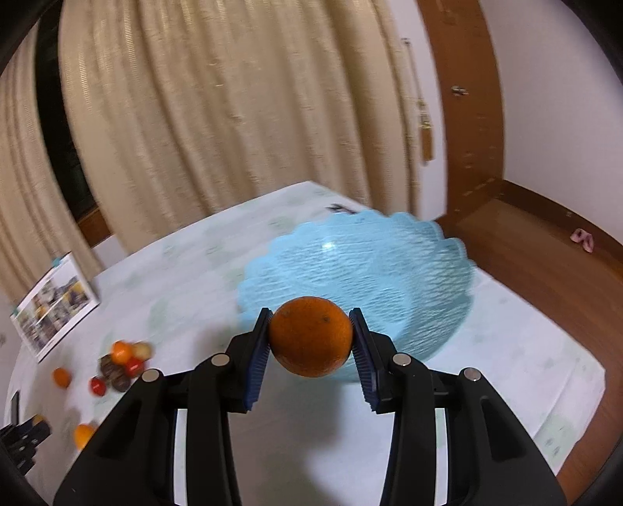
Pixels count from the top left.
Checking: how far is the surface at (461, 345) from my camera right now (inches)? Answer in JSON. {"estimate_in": 7}
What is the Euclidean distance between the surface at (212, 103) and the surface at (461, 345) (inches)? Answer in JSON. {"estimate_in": 32}
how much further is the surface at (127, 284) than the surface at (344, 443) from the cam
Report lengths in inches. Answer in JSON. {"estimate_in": 11}
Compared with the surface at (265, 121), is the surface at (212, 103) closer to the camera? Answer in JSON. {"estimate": true}
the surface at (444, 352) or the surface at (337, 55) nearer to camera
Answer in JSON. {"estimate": "surface at (444, 352)"}
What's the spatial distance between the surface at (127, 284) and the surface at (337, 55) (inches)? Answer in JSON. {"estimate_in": 35}
